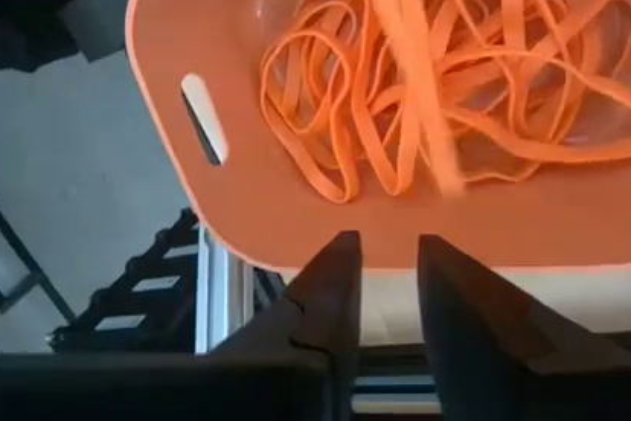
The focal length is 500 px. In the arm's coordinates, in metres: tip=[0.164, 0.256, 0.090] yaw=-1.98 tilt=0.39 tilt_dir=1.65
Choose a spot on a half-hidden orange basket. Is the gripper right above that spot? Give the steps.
Half-hidden orange basket: pixel (468, 218)
Where the gripper would land: (450, 118)
Error right in the image ≈ 0.012 m
Error up in the image ≈ -0.028 m
Image right, in the arm's axes = (cos(yaw), sin(yaw)) = (cos(-1.98), sin(-1.98)) = (-0.398, -0.917)
Image up, in the arm's axes = (-sin(yaw), cos(yaw)) = (0.917, -0.398)
Move = error right * image right + error up * image up = 0.012 * (-0.398, -0.917) + (-0.028) * (0.917, -0.398) = (-0.030, 0.000) m
New position = tip + move = (0.164, 0.256) + (-0.030, 0.000) = (0.134, 0.256) m
Distance to move = sqrt((-0.030)^2 + 0.000^2) = 0.030 m
Lined up (within 0.02 m)? 0.030 >= 0.02, so no
